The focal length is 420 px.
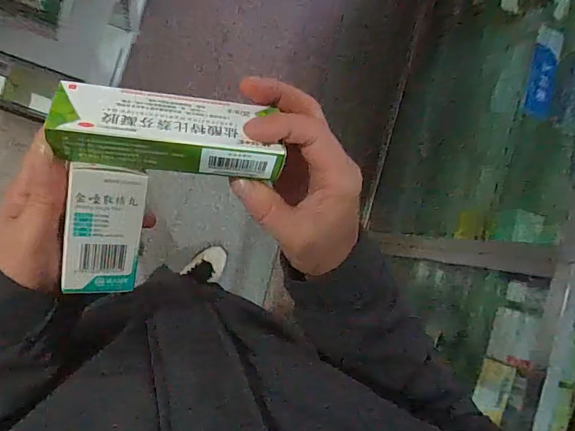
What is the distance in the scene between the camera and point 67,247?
9.69 inches

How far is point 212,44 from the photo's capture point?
1461 mm

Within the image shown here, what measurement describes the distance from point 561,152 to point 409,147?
630mm

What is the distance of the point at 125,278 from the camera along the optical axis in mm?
270

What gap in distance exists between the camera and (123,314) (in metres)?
0.34

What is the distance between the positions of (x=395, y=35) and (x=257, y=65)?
65.8cm

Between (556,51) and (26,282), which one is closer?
(26,282)

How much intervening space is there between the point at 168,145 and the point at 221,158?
0.108 ft

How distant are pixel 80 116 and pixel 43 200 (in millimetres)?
55

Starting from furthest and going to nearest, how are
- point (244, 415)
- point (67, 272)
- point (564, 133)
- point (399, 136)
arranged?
point (399, 136), point (564, 133), point (67, 272), point (244, 415)

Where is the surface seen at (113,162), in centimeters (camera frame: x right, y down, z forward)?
(-10.5, -3.2, 24.4)

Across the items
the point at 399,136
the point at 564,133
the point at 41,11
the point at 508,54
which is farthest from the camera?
the point at 399,136

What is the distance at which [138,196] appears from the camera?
0.839ft

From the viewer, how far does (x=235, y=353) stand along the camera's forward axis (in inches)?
10.81

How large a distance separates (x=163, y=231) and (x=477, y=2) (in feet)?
4.95

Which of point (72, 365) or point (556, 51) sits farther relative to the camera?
point (556, 51)

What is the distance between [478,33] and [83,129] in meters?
1.55

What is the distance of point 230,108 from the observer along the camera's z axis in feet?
0.89

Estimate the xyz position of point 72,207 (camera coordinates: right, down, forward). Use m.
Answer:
(-0.128, -0.005, 0.237)

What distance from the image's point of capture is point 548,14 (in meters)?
1.20

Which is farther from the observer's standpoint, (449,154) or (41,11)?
(449,154)

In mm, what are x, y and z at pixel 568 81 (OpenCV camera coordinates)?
(658, -316, 1089)

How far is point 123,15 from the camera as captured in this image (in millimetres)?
1098
